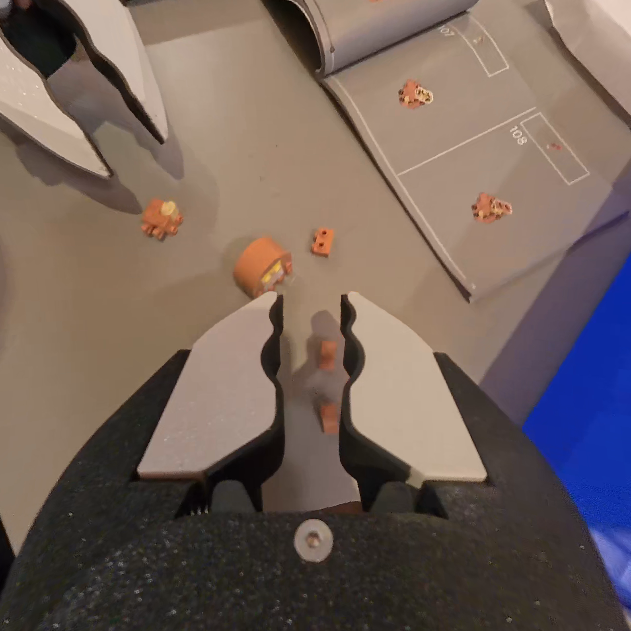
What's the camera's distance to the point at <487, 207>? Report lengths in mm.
212
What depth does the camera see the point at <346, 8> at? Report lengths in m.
0.205
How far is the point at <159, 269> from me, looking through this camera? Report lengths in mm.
205
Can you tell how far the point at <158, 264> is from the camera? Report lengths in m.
0.206
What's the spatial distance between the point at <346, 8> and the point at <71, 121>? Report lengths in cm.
17.8
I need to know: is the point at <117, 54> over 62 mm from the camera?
Yes.
